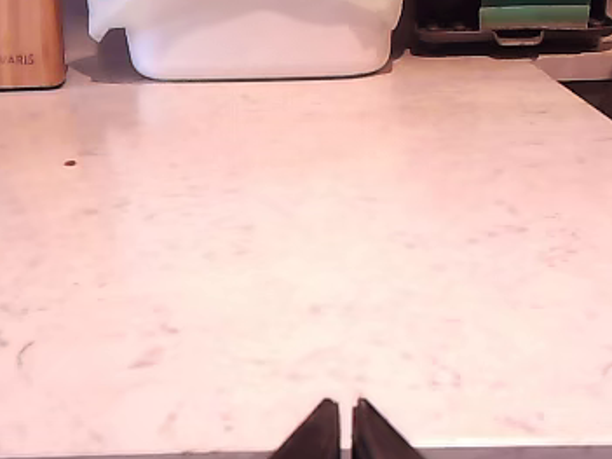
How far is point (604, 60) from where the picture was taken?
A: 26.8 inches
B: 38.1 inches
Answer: A
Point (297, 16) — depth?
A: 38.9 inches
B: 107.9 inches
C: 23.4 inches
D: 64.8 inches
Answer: C
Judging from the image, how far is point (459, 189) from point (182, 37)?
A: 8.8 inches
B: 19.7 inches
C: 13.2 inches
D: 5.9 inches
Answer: C
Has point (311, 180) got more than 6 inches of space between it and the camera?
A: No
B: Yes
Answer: B
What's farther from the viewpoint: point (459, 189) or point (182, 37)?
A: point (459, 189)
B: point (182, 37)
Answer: B
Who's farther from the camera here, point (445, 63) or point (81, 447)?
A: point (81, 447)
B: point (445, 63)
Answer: B
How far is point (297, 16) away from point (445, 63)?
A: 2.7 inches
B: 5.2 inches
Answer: B
